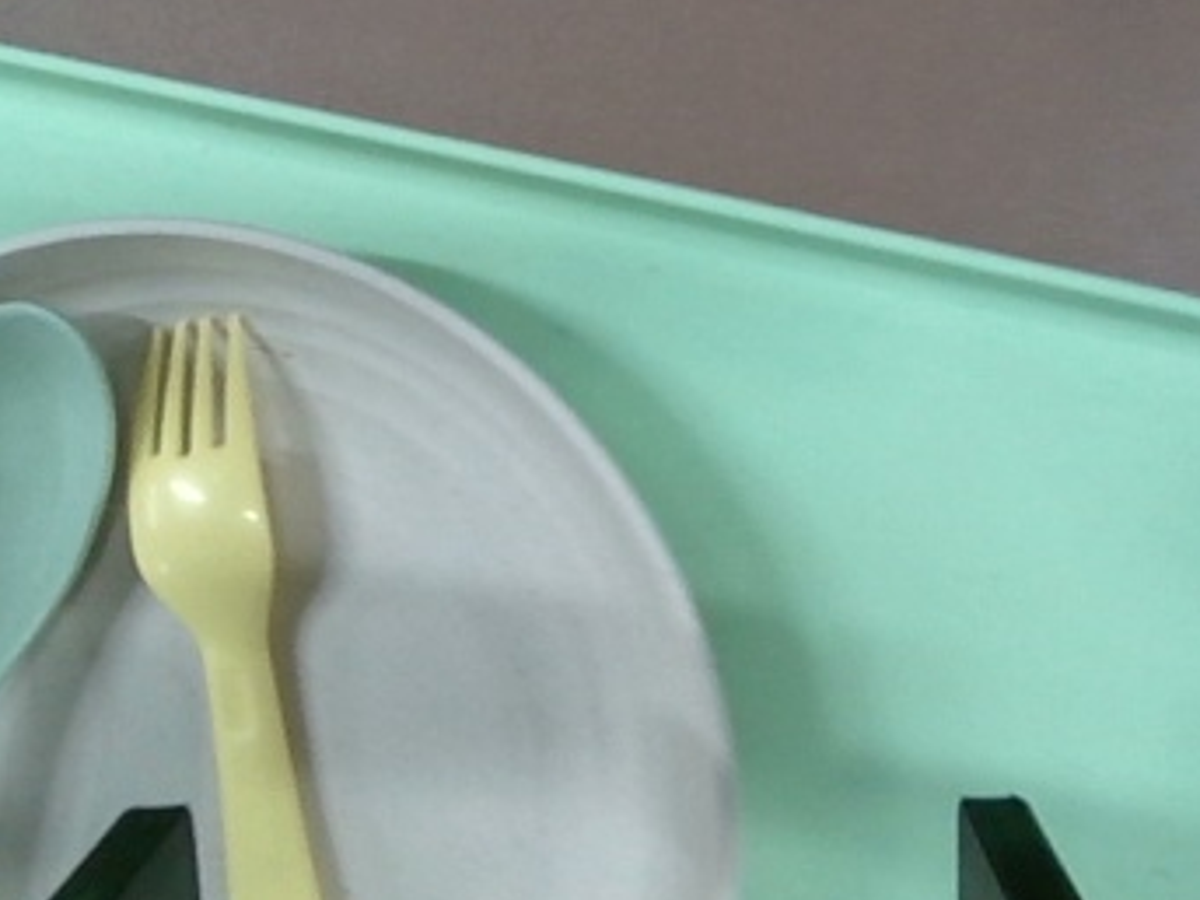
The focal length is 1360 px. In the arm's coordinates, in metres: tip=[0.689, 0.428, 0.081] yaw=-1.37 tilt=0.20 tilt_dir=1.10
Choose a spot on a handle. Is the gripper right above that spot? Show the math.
Handle: at (285, 891)
Spot straight below the gripper: (662, 700)
Offset right in the image: about -0.067 m
Offset up in the image: about -0.035 m
Image right, in the arm's axes = (cos(yaw), sin(yaw)) = (cos(-1.37), sin(-1.37)) = (0.199, -0.980)
Image up, in the arm's axes = (-sin(yaw), cos(yaw)) = (0.980, 0.199)
Move = offset right * image right + offset up * image up = -0.067 * (0.199, -0.980) + (-0.035) * (0.980, 0.199) = (-0.048, 0.059) m
New position = tip + move = (0.689, 0.428) + (-0.048, 0.059) = (0.641, 0.487) m
Distance to move = sqrt((-0.048)^2 + 0.059^2) = 0.076 m
Lined up (within 0.02 m)? 0.076 >= 0.02, so no
